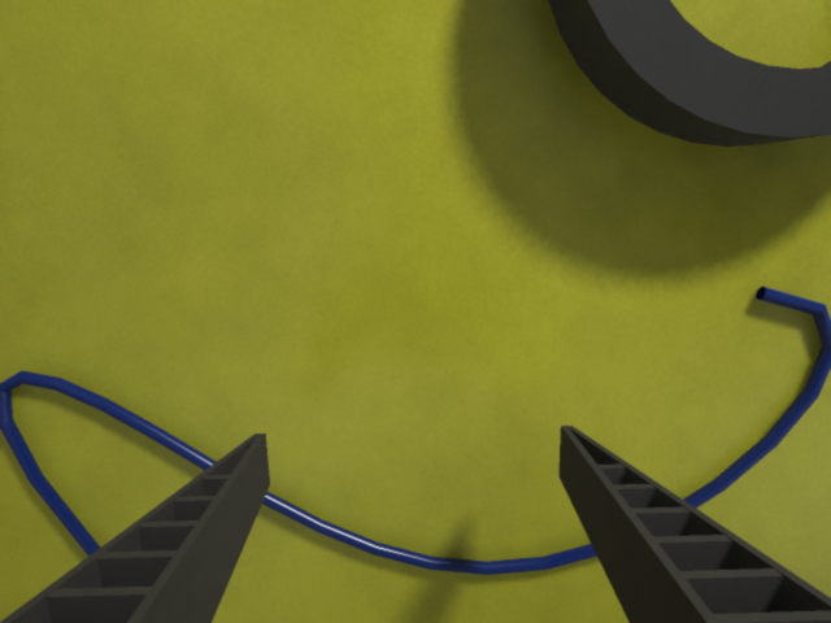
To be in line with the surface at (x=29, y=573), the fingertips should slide 5 in left.
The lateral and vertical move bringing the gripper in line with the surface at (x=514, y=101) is 1 in right and 3 in up.
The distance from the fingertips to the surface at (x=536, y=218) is 3 in.
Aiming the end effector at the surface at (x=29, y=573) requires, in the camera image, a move down.
